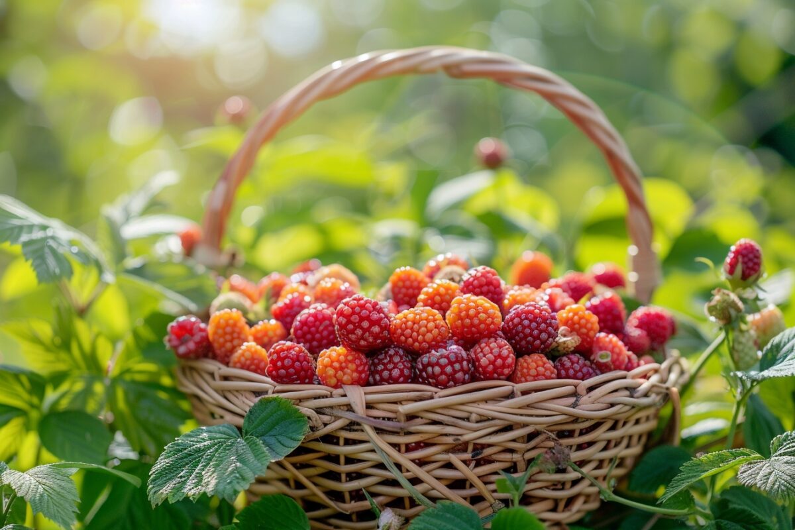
<question>Exceeds 33 cm in width: the basket handle?
(A) Yes
(B) No</question>
<answer>B</answer>
<question>Which would the camera see as farther away: the basket handle or the red raspberry seen at (419, 330)?
(A) the red raspberry
(B) the basket handle</question>
<answer>B</answer>
<question>what depth is the green leaf seen at (207, 466) at
(A) 34.9 cm
(B) 59.2 cm</question>
<answer>A</answer>
<question>For a two-finger grasp, how wide is the red raspberry seen at (419, 330)?
(A) 3.4 cm
(B) 2.2 cm</question>
<answer>B</answer>
<question>Tell me the distance between the plant stem seen at (631, 503) and the green leaf seen at (207, 466).
(A) 22.9 cm
(B) 14.4 cm</question>
<answer>B</answer>
<question>how far away is the red raspberry seen at (419, 330) from the basket handle seen at (452, 68)
(A) 105.8 cm
(B) 13.7 cm
(C) 53.6 cm
(D) 27.1 cm</question>
<answer>B</answer>
